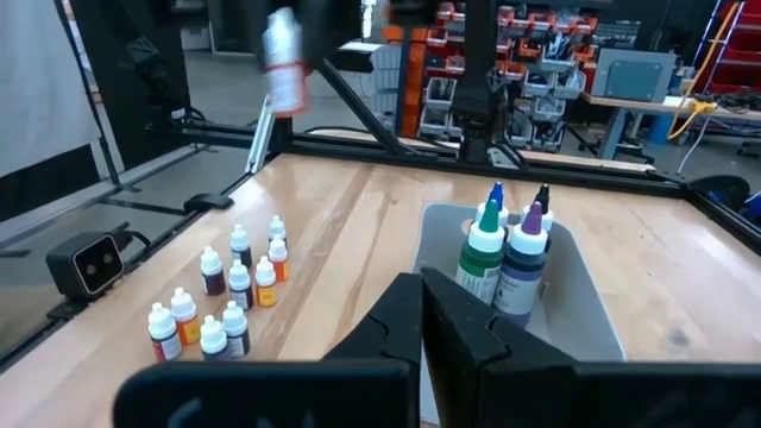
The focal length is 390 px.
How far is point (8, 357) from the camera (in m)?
0.288
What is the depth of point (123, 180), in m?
2.463
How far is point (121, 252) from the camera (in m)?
0.387
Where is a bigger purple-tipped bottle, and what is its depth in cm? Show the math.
Pixel: (521, 271)
Endpoints: (504, 258), (544, 267)
Apparent size = √((544 − 504)² + (267 − 258)²) = 41 px
Physical size ≈ 3.2 cm
Distance = focal length × physical size ÷ apparent size = 390 × 3.2 ÷ 41 = 30.4 cm
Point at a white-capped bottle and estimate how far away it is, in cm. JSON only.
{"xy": [162, 327], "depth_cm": 28.3}
